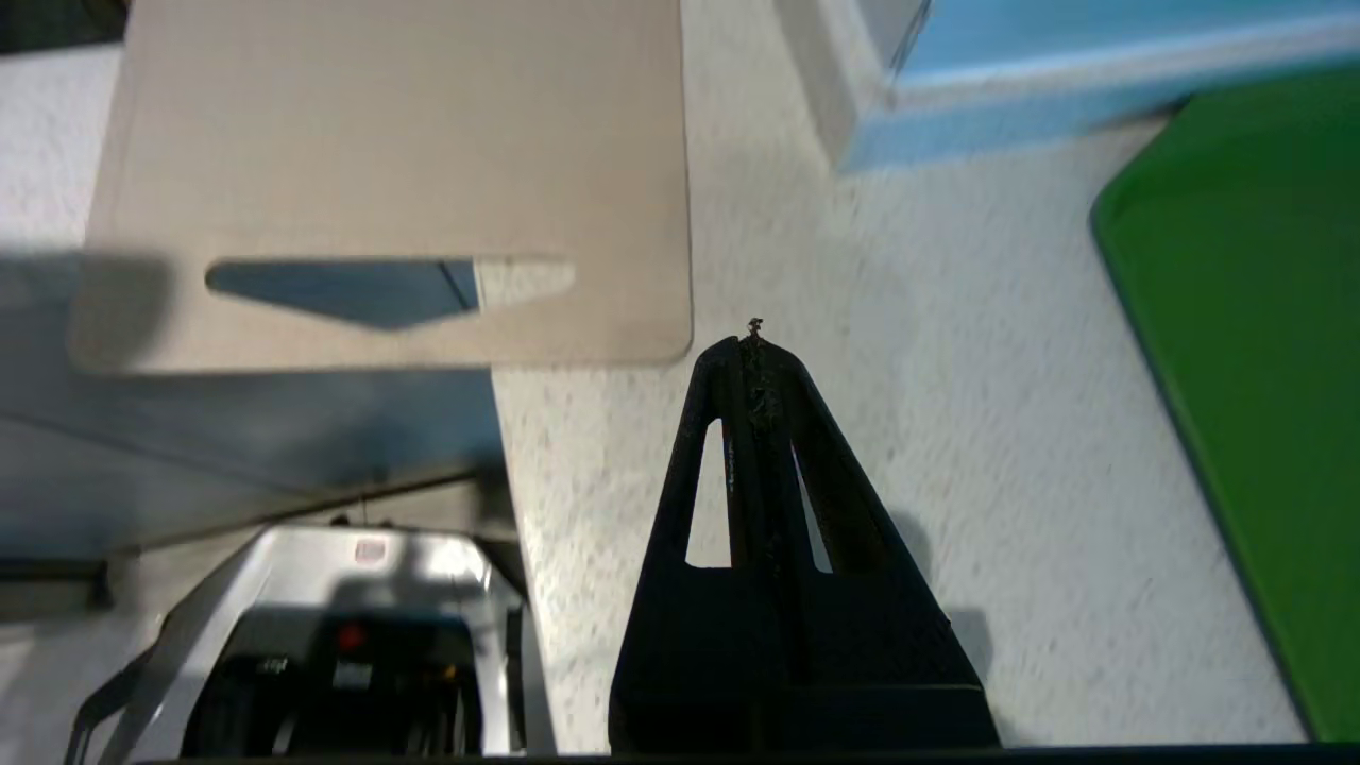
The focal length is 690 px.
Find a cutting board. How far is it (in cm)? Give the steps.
Pixel: (404, 150)
Edge pixels: (96, 187), (686, 187)
Apparent span = 686 - 96 = 590 px
True span ≈ 25.2 cm
Distance from the camera = focal length * true span / apparent span = 690 * 25.2 / 590 = 29.5 cm
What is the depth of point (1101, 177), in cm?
33.5
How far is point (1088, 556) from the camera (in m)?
0.281
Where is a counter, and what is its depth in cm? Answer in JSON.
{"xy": [934, 425], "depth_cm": 29.3}
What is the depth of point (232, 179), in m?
0.291
